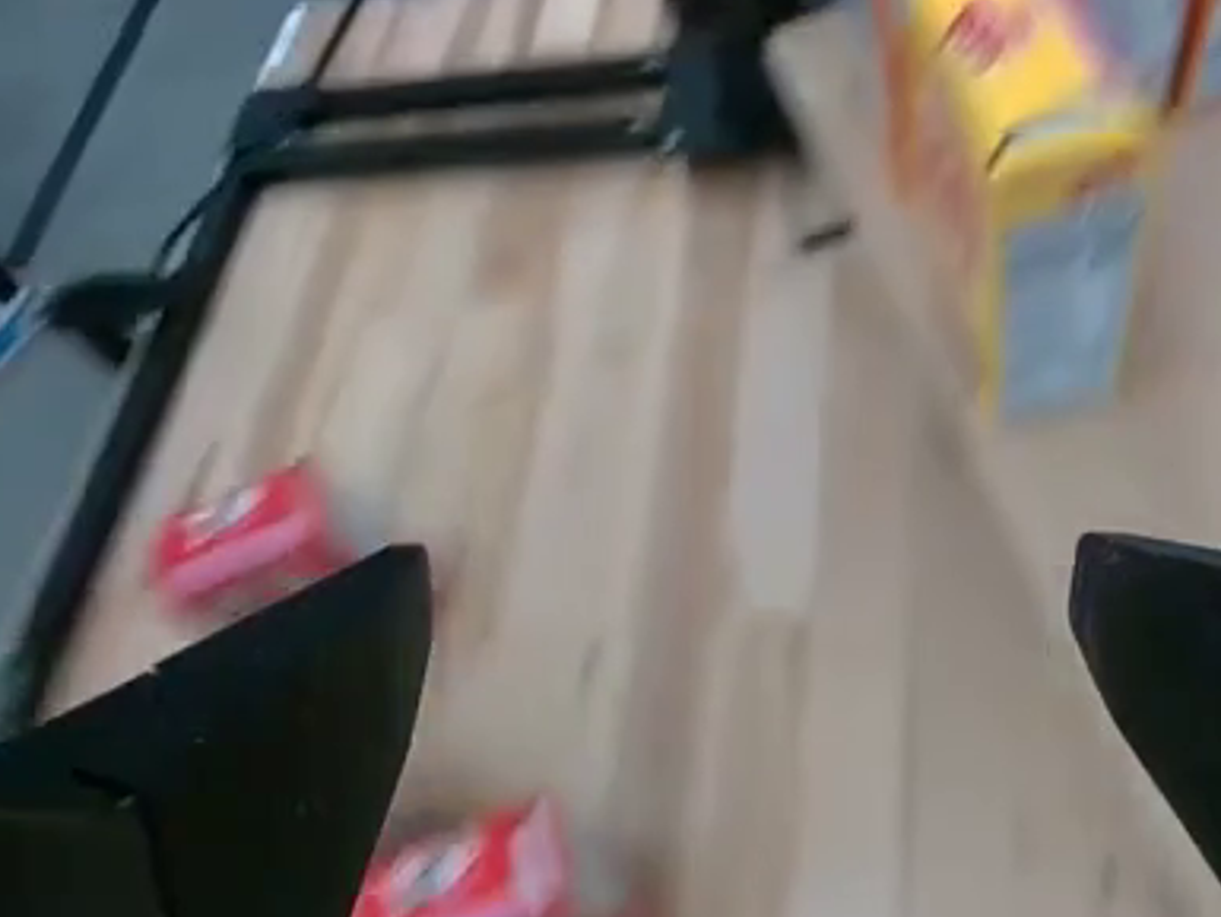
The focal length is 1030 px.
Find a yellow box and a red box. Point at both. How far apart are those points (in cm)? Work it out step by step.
Yellow box: pixel (1035, 118), depth: about 24.8 cm
Red box: pixel (252, 544), depth: about 41.8 cm
Gap in the image plane: about 28.5 cm
Depth gap = 41.8 - 24.8 = 17.0 cm
Total distance = sqrt(gap in the image plane^2 + depth gap^2) = sqrt(28.5^2 + 17.0^2) = 33.2 cm
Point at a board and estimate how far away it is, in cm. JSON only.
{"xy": [604, 398], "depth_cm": 57.8}
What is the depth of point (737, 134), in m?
0.598
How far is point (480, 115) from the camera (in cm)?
69.1
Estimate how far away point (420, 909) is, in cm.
32.7
